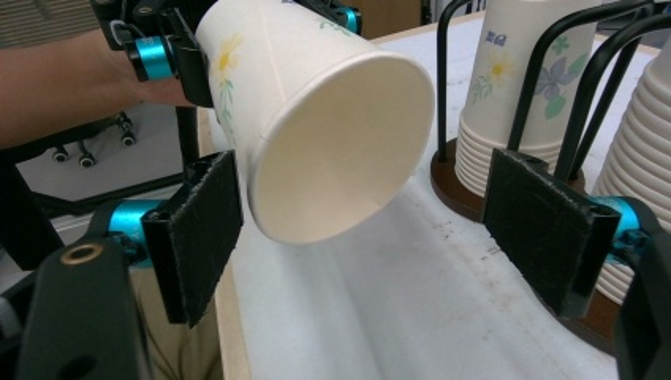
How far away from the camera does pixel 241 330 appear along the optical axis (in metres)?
0.203

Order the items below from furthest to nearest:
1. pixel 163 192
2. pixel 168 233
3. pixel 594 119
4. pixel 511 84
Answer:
1. pixel 163 192
2. pixel 594 119
3. pixel 511 84
4. pixel 168 233

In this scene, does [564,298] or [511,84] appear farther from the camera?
[511,84]

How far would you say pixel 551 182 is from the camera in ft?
0.261

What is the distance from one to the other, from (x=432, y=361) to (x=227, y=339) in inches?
4.55

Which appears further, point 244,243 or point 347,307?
point 244,243

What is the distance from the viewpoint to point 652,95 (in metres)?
0.131

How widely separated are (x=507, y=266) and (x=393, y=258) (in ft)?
0.226

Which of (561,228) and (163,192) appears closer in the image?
(561,228)

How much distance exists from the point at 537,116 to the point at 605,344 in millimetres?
120

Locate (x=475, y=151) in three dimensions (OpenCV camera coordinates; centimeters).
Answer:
(9.4, -2.6, 22.8)

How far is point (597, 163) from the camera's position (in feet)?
0.879

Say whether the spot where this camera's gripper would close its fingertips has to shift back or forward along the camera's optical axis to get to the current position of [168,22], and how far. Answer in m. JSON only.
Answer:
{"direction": "forward", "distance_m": 0.021}

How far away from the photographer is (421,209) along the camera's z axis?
0.844 ft

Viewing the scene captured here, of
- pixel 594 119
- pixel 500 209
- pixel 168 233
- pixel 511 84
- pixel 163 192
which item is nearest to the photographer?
pixel 168 233

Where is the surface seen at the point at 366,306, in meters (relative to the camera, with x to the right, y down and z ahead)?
(0.018, 0.069, 0.203)

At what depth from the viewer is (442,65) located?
0.231 meters

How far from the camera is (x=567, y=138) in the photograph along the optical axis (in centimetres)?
15.5

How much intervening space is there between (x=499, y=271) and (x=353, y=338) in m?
0.096

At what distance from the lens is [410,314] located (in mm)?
195

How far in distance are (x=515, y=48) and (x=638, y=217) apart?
137mm

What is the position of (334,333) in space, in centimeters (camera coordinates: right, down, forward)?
(0.0, 8.1, 19.3)

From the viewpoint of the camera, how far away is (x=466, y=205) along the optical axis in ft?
0.789

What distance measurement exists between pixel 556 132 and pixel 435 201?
9.1 centimetres

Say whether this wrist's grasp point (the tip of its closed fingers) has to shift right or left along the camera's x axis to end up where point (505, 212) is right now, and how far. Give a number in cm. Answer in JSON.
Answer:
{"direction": "right", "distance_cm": 3.9}

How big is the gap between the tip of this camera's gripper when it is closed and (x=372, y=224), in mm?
144

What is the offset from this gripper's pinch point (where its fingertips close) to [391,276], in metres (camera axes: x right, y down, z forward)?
(0.027, 0.048, 0.104)
